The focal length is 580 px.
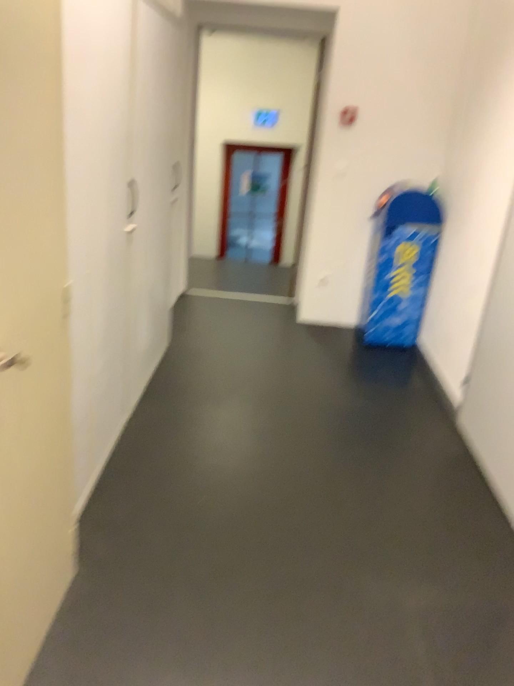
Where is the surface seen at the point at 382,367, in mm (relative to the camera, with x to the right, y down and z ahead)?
(826, 206, 3748)

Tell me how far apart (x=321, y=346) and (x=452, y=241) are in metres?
1.11

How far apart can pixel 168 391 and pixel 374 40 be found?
2.64m

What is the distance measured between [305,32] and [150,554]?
12.0 feet

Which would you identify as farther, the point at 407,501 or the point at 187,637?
the point at 407,501

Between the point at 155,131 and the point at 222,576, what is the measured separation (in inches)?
83.1

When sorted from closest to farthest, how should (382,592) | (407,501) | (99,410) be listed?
(382,592), (99,410), (407,501)

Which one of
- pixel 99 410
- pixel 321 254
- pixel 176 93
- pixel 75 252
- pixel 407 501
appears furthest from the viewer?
pixel 321 254

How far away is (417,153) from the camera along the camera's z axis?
399cm

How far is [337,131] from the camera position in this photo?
400 cm

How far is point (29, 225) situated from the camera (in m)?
1.26

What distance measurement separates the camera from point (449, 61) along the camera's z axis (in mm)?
3781

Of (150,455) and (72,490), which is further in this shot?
(150,455)

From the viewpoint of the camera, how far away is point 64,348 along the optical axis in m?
1.55

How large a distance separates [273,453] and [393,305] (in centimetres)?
171

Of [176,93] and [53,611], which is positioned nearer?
[53,611]

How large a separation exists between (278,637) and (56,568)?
0.69 m

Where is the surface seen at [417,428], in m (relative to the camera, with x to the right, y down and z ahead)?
(0.85, 0.49, 3.03)

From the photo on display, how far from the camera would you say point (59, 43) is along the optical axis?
1.31m

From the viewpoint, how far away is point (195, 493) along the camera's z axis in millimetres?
2354

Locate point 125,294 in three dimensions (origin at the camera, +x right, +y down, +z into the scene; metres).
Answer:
(-0.57, -0.18, 2.54)

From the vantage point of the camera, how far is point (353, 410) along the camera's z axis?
10.4 feet

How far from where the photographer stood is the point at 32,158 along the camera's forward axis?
123cm
